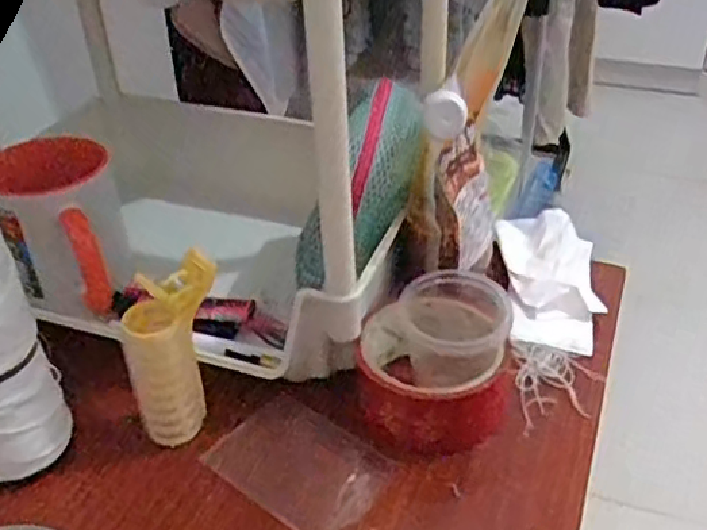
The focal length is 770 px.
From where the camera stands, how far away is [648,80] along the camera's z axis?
2475mm

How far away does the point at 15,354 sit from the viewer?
385mm

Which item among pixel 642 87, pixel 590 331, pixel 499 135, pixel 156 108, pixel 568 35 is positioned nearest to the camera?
pixel 590 331

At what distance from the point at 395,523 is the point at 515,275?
21.3cm

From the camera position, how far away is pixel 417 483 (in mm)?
420

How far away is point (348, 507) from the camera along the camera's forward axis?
41.1cm

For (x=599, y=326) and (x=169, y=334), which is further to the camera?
(x=599, y=326)

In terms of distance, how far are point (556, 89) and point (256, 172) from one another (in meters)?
1.076

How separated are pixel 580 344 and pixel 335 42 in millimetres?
269

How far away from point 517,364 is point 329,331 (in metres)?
0.129

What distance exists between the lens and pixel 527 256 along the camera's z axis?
56.4cm

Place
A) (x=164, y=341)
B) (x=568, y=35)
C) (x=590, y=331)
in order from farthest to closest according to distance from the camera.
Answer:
(x=568, y=35) > (x=590, y=331) > (x=164, y=341)

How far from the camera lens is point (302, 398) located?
0.470 metres

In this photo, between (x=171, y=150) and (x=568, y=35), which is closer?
(x=171, y=150)

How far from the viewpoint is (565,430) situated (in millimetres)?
444

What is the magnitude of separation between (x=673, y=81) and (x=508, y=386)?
90.28 inches

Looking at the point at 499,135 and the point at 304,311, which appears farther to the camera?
the point at 499,135

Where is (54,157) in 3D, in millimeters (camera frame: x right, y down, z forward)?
(-203, -73, 536)

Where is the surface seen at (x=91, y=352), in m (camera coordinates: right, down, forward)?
(-0.159, 0.053, 0.477)

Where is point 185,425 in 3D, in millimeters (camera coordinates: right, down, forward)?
(-94, 90, 437)

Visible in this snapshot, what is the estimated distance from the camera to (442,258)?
46.8 cm

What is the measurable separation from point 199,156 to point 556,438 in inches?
14.66

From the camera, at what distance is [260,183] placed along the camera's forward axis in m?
0.642
